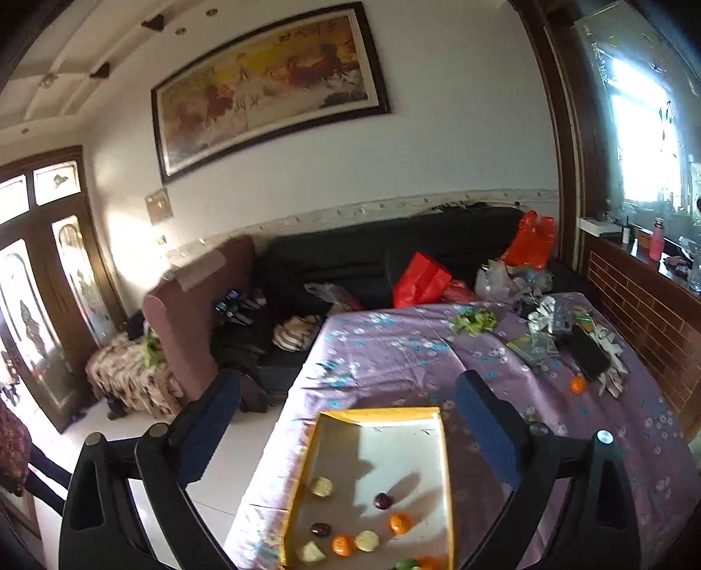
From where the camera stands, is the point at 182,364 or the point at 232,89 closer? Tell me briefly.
Closer: the point at 182,364

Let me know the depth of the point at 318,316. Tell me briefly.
Roughly 5 ft from the viewpoint.

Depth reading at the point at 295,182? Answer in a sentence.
It's 6 ft away.

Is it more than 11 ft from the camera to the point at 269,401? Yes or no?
no

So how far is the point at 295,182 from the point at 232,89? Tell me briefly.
~3 ft

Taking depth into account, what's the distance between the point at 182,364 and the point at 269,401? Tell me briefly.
Around 2 ft.

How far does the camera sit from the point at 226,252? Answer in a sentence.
It's roughly 5 ft from the lens.

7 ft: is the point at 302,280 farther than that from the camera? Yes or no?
no

